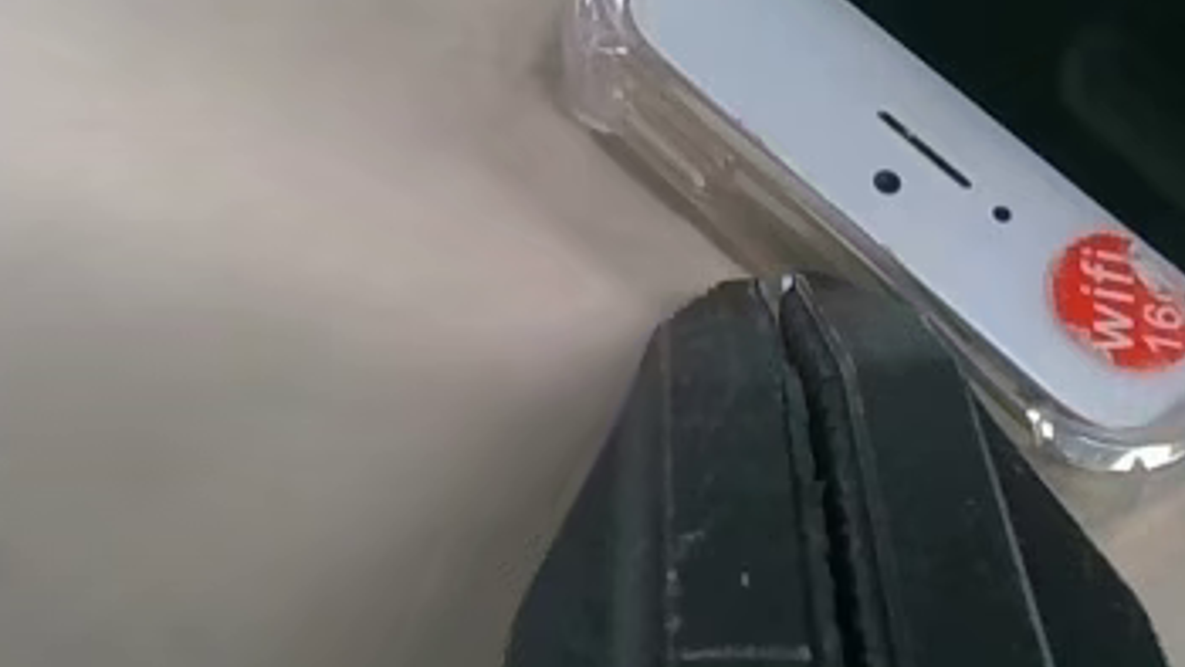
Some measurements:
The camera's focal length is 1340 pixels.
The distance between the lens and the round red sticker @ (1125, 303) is 10 cm.
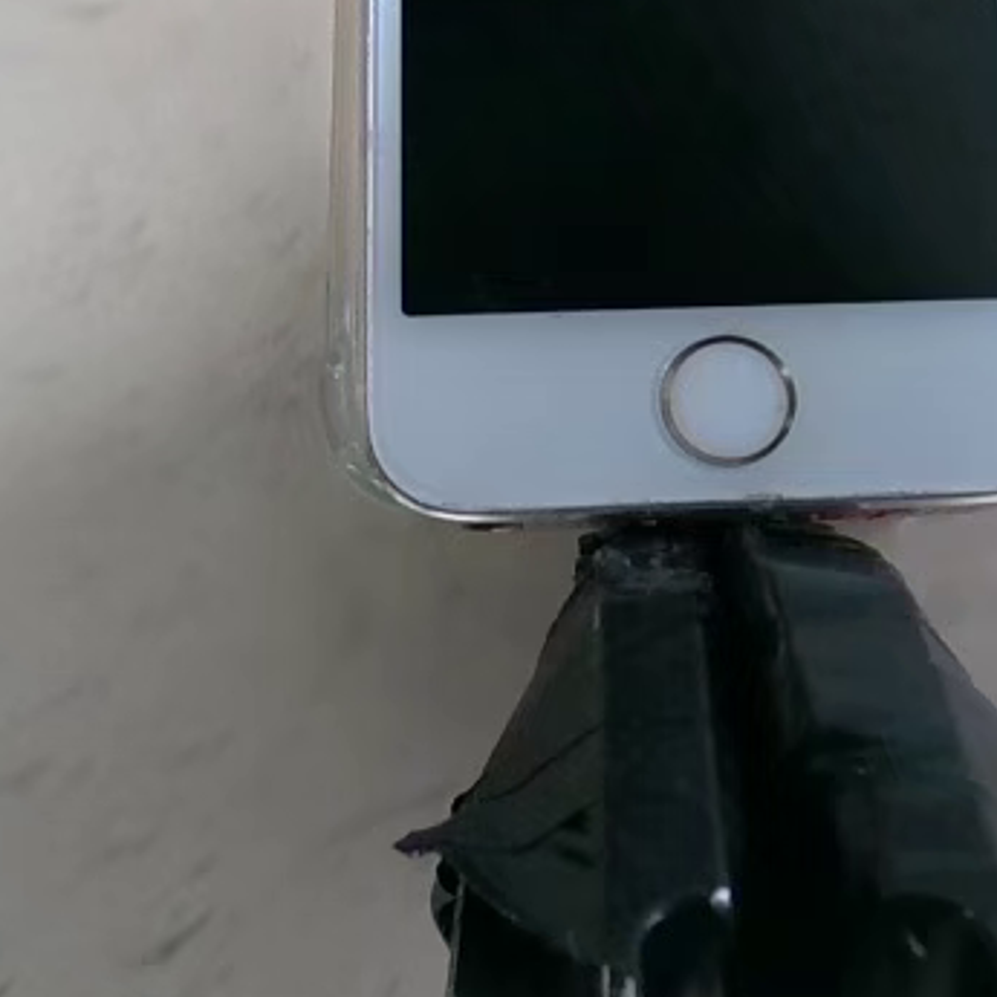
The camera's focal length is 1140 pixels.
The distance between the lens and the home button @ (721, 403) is 9 cm.
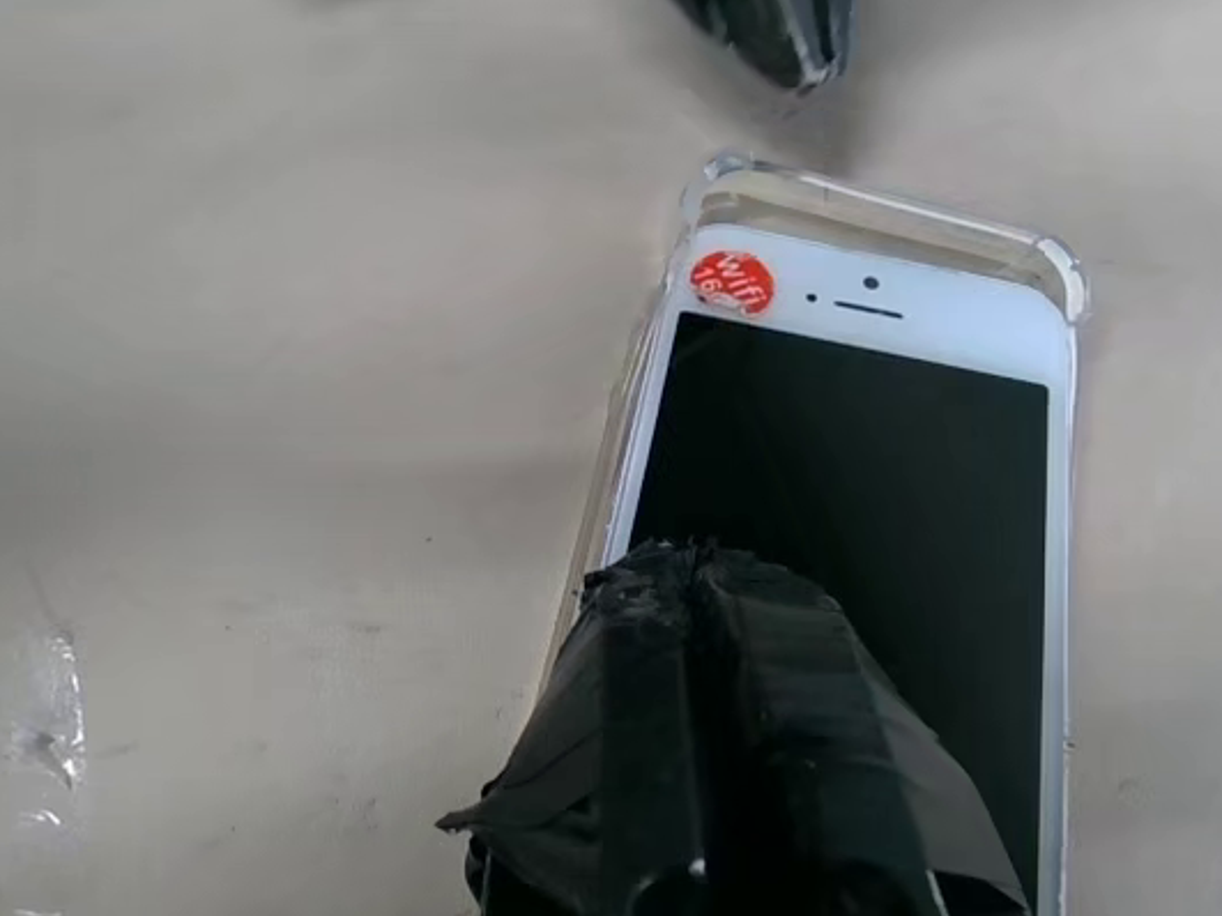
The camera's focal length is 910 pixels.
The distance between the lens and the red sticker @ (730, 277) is 12 cm.
